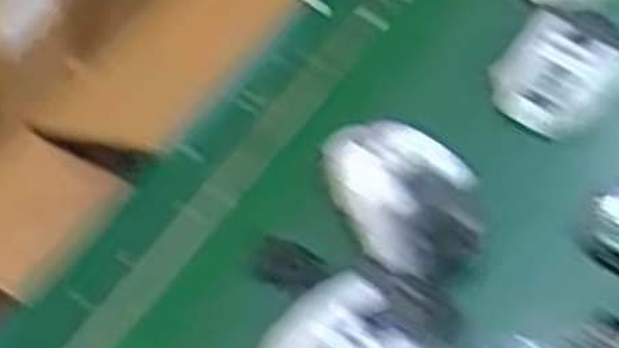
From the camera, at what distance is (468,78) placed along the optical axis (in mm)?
694

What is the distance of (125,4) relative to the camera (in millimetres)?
1673

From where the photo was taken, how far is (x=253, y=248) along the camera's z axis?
0.602 meters

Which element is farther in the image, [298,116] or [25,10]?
[25,10]

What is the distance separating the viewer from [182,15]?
1634mm

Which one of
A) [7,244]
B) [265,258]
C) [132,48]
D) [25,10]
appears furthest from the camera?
[132,48]

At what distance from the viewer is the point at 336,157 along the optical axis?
638 millimetres

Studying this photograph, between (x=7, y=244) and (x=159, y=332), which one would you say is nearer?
(x=159, y=332)

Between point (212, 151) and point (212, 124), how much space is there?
24 mm

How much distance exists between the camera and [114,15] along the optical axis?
1.603 m

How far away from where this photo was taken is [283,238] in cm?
60.8

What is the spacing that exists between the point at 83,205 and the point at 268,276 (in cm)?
47.4

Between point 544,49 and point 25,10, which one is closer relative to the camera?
point 544,49

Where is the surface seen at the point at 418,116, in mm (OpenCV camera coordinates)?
(68, -36, 670)

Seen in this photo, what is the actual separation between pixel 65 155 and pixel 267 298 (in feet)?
1.728

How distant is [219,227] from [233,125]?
0.091m

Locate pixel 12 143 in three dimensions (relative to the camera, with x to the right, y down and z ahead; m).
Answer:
(-0.292, -0.030, 1.096)

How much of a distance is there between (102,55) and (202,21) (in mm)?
153

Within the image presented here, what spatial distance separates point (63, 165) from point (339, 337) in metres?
0.590

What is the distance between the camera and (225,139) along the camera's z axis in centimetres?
68.1

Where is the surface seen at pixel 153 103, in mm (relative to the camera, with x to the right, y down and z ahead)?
(-234, -105, 1651)

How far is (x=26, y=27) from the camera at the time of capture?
127.5cm

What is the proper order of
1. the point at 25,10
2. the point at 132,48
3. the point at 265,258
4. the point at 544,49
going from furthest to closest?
the point at 132,48 → the point at 25,10 → the point at 544,49 → the point at 265,258
